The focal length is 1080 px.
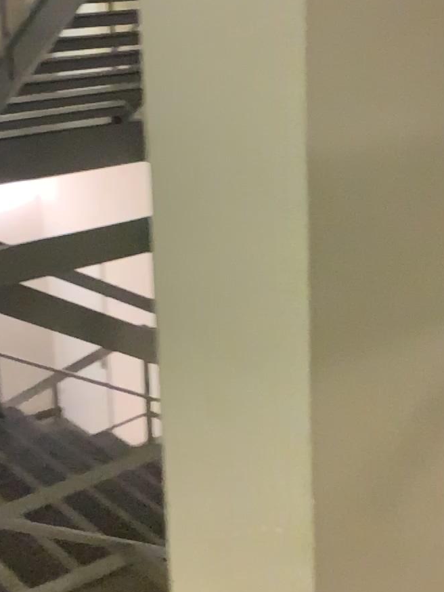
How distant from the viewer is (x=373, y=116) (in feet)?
4.71

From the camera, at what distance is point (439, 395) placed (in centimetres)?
162

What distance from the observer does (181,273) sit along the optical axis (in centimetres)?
163

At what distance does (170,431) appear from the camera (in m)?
1.72

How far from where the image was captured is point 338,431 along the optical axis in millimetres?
1515

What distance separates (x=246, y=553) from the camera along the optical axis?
64.6 inches

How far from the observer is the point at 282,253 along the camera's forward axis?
1448 mm

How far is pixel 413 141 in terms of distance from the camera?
147cm

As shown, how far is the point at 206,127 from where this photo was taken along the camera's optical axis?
1504 millimetres

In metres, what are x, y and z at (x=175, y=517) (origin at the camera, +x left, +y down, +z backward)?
(0.07, 0.36, -1.77)
